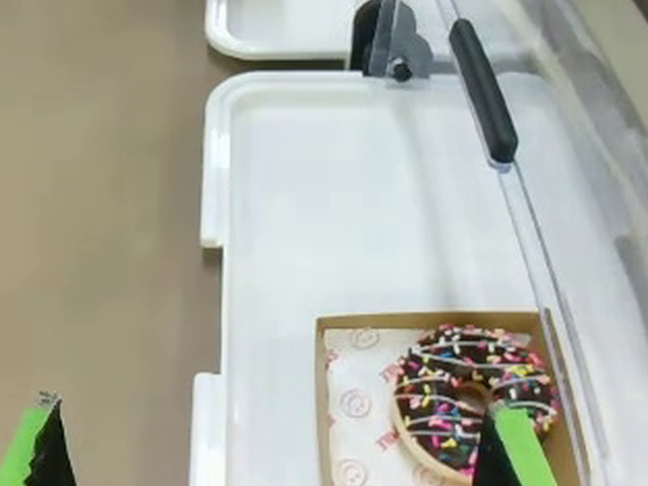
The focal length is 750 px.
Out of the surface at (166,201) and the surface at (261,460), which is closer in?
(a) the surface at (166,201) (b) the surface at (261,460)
b

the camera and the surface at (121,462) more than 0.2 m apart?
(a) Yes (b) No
a

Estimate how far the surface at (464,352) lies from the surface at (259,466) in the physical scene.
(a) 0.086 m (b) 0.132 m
b

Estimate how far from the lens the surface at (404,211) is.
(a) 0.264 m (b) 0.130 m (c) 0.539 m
c

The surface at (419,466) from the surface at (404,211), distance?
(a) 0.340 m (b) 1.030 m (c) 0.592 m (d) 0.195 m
d

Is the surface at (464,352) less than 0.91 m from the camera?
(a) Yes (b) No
a

